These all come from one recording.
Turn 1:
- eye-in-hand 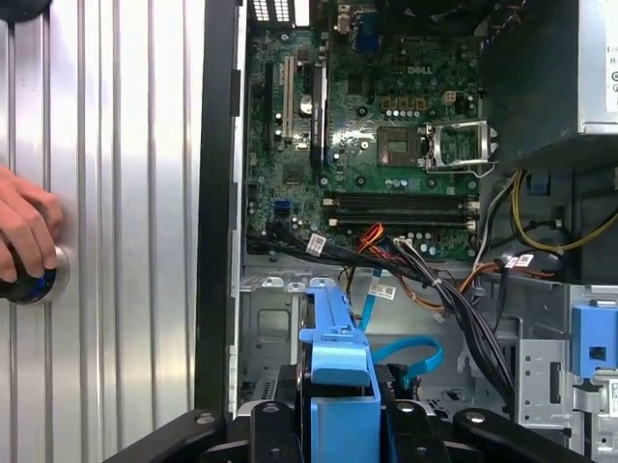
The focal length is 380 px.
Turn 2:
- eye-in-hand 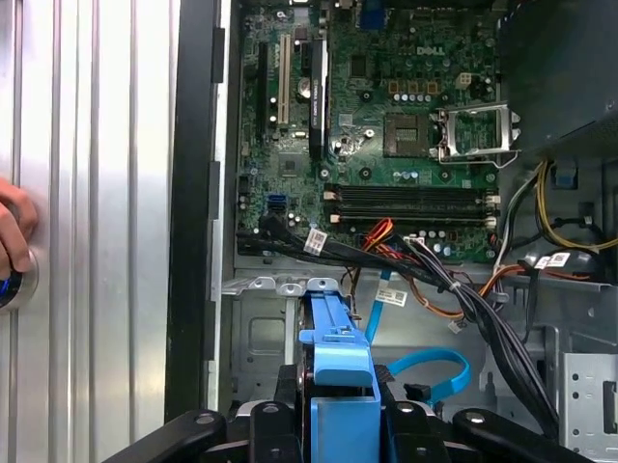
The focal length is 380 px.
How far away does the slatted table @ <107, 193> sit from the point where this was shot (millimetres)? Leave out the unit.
381

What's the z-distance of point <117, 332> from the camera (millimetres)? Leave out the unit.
376

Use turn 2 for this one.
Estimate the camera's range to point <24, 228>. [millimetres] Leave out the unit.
366

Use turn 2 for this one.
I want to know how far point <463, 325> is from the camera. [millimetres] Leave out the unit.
363

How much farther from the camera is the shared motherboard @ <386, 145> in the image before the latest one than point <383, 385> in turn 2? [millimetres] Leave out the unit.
276

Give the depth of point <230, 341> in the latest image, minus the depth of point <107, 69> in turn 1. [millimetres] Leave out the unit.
-65

